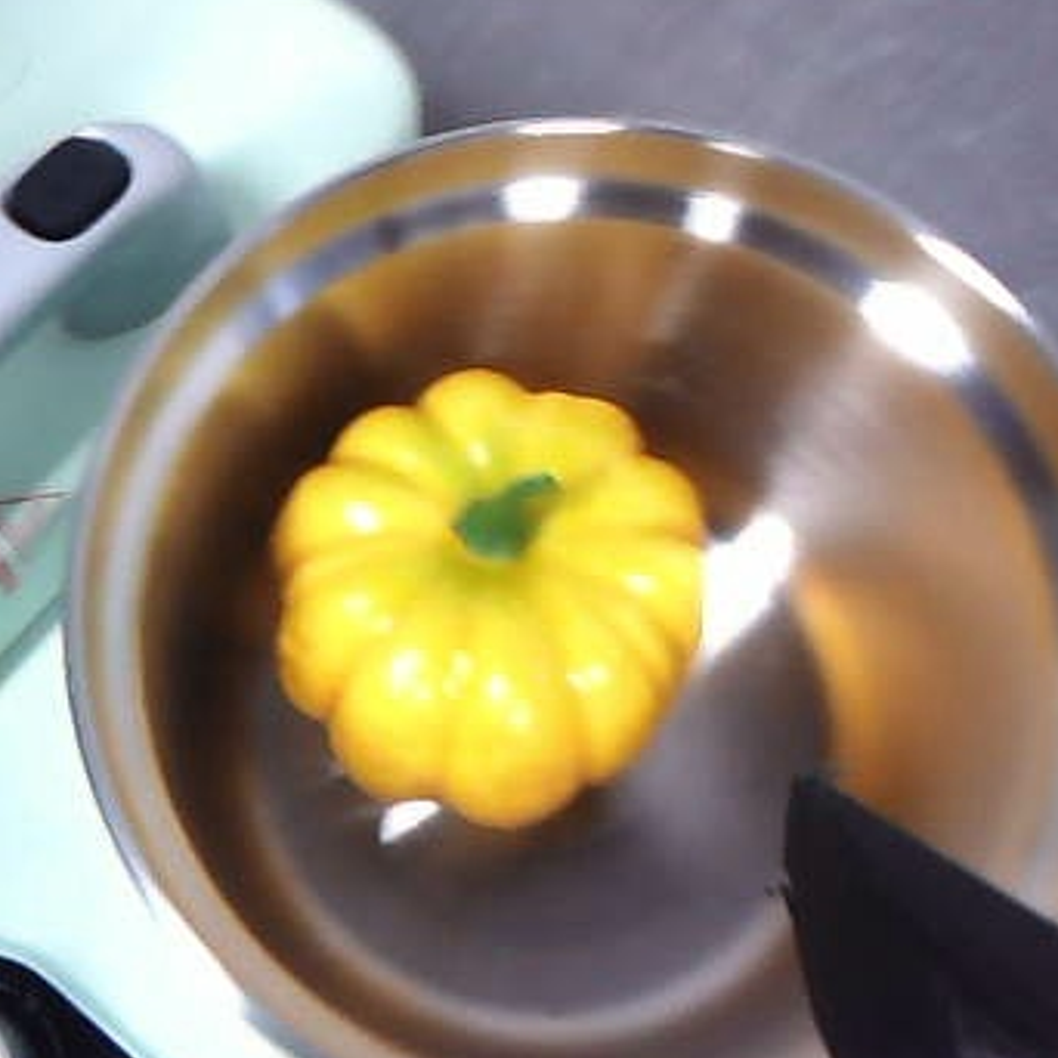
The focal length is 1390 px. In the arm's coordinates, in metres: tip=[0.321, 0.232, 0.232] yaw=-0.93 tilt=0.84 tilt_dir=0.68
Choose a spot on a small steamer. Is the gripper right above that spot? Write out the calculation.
Small steamer: pixel (561, 951)
Where the gripper would land: (402, 1015)
Gap right in the picture: about 0.028 m
Gap up in the picture: about 0.011 m
Picture right, in the arm's axes = (cos(yaw), sin(yaw)) = (cos(-0.93), sin(-0.93)) = (0.598, -0.802)
Picture up, in the arm's axes = (-sin(yaw), cos(yaw)) = (0.802, 0.598)
Move = gap right * picture right + gap up * picture up = 0.028 * (0.598, -0.802) + 0.011 * (0.802, 0.598) = (0.026, -0.016) m
New position = tip + move = (0.321, 0.232) + (0.026, -0.016) = (0.347, 0.216) m
Distance to move = sqrt(0.026^2 + (-0.016)^2) = 0.031 m
Lined up (within 0.02 m)? 0.031 >= 0.02, so no
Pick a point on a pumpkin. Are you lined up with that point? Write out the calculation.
Pumpkin: pixel (496, 589)
Where the gripper would land: (402, 1015)
Gap right in the picture: about 0.017 m
Gap up in the picture: about 0.063 m
Picture right, in the arm's axes = (cos(yaw), sin(yaw)) = (cos(-0.93), sin(-0.93)) = (0.598, -0.802)
Picture up, in the arm's axes = (-sin(yaw), cos(yaw)) = (0.802, 0.598)
Move = gap right * picture right + gap up * picture up = 0.017 * (0.598, -0.802) + 0.063 * (0.802, 0.598) = (0.061, 0.024) m
New position = tip + move = (0.321, 0.232) + (0.061, 0.024) = (0.382, 0.256) m
Distance to move = sqrt(0.061^2 + 0.024^2) = 0.066 m
Lined up (within 0.02 m)? 0.066 >= 0.02, so no
